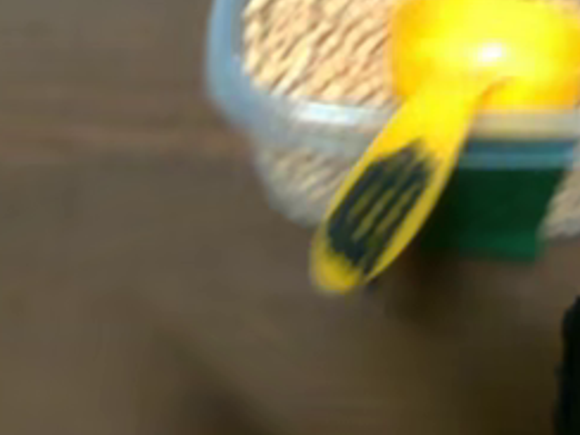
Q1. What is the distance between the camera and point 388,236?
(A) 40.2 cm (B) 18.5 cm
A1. B

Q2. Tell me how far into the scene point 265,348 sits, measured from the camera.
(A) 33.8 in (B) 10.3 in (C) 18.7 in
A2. B

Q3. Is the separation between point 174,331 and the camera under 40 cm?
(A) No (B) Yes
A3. B

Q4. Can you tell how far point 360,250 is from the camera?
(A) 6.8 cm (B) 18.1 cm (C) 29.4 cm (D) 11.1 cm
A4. B

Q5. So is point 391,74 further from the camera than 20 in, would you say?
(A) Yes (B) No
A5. B

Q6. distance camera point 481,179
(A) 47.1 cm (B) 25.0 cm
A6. B

